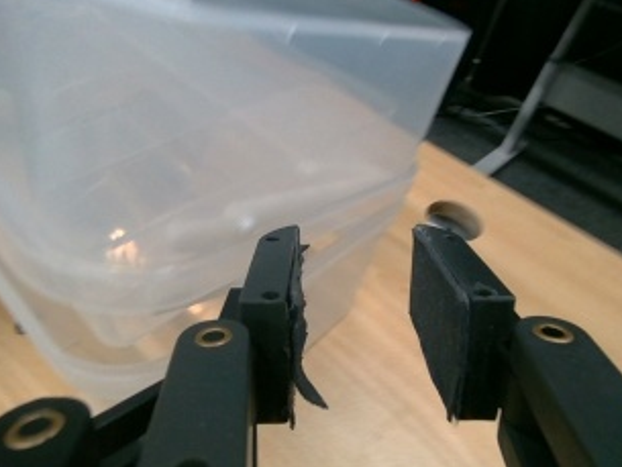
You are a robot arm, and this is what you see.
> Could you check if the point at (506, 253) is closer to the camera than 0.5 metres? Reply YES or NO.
YES
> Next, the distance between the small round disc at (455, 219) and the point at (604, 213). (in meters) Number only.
1.450
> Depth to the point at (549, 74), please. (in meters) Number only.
1.421
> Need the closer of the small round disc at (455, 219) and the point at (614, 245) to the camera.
small round disc at (455, 219)
